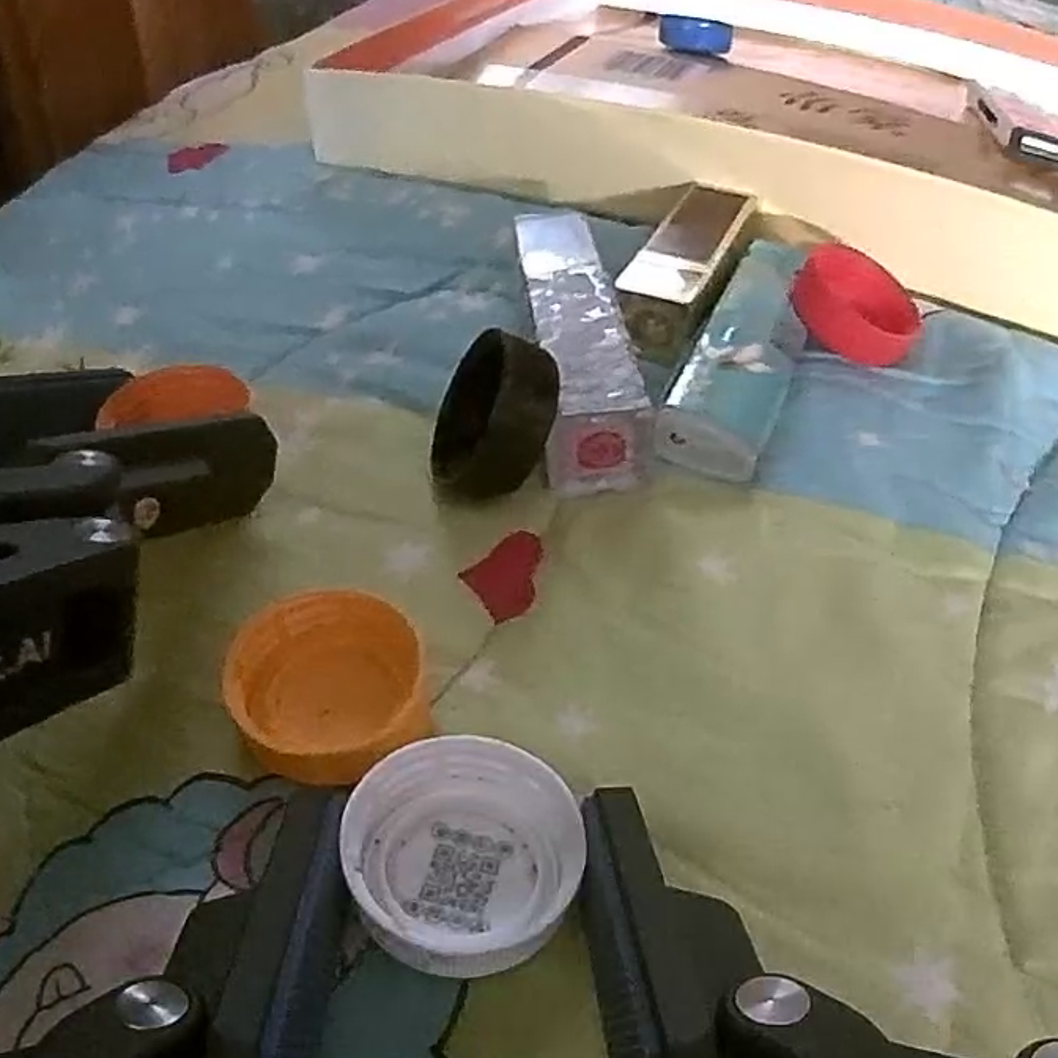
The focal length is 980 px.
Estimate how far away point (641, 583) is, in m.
0.16
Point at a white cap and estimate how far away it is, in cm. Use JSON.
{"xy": [457, 835], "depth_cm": 11.9}
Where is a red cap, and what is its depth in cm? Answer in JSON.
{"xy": [850, 301], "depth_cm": 20.5}
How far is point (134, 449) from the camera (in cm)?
14.3
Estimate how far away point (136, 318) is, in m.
0.23
